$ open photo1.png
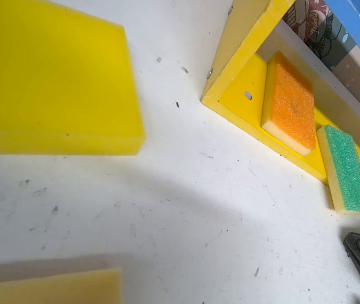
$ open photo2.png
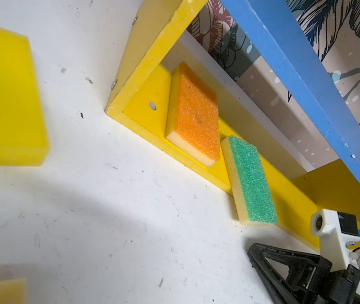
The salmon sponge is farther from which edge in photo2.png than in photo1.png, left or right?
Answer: right
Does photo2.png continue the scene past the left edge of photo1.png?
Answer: no
